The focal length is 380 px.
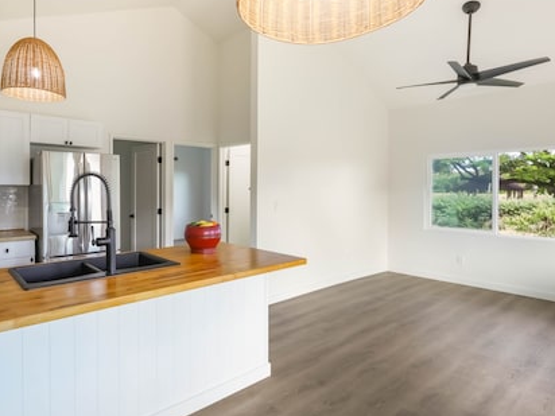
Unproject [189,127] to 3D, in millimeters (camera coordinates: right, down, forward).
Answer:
(-1301, -1176, 5391)

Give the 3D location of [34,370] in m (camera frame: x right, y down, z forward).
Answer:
(-1.11, 0.74, 1.62)

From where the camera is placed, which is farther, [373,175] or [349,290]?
[373,175]

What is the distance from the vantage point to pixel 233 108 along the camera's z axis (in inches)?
219

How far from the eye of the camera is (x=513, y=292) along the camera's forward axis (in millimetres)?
5301

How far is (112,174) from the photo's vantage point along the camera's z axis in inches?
158

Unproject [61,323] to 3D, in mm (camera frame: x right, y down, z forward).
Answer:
(-1026, 548, 1698)

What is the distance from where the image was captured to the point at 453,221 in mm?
5929

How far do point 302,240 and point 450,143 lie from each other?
105 inches

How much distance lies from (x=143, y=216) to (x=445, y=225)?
4499mm

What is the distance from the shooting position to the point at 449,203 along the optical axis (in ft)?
19.6

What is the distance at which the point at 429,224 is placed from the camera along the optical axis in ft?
20.1

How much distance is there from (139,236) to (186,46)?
2852mm

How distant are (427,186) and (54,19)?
5.49 meters

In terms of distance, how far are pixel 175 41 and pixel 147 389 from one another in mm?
4633

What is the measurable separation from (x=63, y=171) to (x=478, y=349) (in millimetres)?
4118

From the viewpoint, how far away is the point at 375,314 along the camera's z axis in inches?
170

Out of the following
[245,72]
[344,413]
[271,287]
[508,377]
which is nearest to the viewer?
[344,413]

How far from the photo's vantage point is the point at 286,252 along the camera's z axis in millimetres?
4766

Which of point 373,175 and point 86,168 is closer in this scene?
point 86,168

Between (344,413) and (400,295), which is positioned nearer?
(344,413)

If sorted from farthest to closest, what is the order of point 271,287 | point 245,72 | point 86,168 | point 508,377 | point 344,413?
point 245,72
point 271,287
point 86,168
point 508,377
point 344,413

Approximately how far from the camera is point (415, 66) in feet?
17.4
